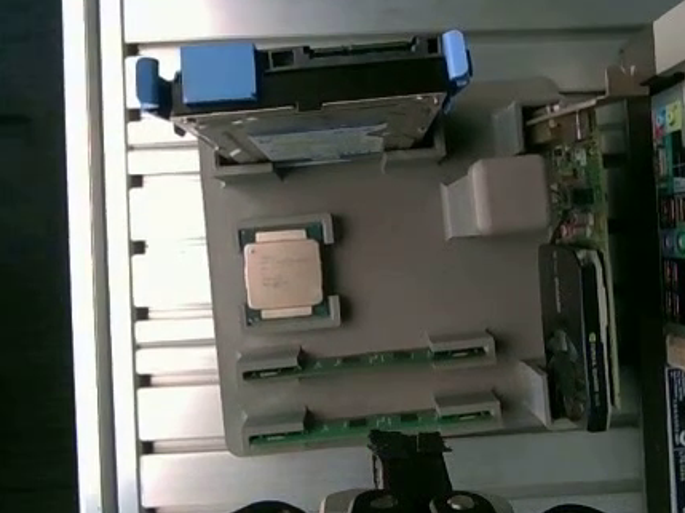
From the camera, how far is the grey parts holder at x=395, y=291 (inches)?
Looks like 14.7 inches.

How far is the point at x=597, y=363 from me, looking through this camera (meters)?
I'd estimate 0.299 meters.

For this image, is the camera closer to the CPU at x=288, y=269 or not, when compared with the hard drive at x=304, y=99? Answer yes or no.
no

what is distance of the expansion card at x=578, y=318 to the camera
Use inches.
11.8 inches from the camera.

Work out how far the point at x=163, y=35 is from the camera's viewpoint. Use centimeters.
38.1 centimeters or so.

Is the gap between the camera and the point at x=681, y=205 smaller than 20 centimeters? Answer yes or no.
no

